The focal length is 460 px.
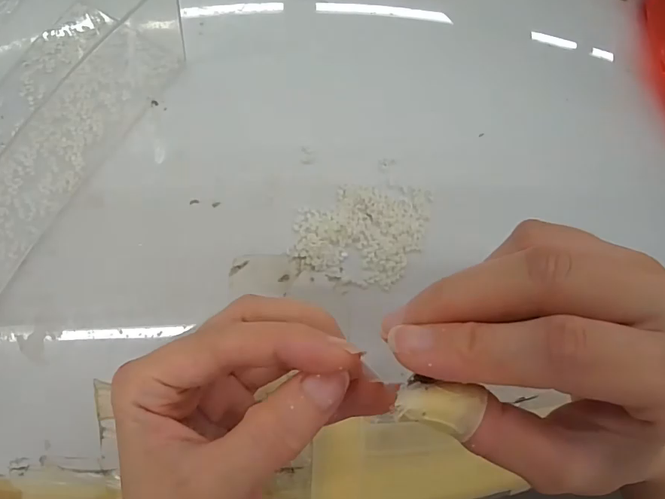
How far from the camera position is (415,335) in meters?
0.111

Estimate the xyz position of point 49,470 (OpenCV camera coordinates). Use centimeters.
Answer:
(-13.4, 10.6, 17.4)

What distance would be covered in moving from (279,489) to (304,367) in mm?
109

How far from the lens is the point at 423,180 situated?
226mm

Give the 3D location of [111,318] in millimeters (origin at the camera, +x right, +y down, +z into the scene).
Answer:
(-100, 31, 191)

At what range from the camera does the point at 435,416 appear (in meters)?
0.111

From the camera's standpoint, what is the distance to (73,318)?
187 millimetres

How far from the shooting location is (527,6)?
259 mm

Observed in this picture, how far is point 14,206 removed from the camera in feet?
0.595

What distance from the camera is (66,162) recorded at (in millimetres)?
189

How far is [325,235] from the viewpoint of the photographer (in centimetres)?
21.1

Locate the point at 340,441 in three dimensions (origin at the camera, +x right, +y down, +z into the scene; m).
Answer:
(0.006, 0.086, 0.197)

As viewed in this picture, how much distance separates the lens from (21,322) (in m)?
0.180
